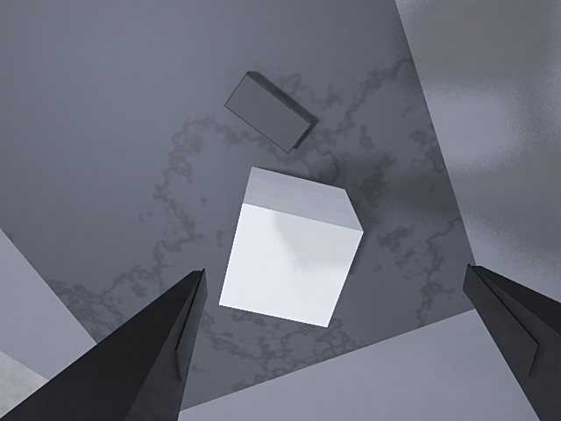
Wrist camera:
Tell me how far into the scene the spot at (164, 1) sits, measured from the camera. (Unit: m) Maybe 0.183 m.
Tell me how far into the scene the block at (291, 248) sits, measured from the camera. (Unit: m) Maybe 0.173 m.
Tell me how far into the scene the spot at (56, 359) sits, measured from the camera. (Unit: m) Maybe 0.273 m.
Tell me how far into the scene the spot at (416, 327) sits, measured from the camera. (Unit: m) Maybe 0.260 m.
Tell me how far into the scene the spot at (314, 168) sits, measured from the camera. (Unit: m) Maybe 0.216 m.
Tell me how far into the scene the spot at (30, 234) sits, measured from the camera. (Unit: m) Maybe 0.232 m.
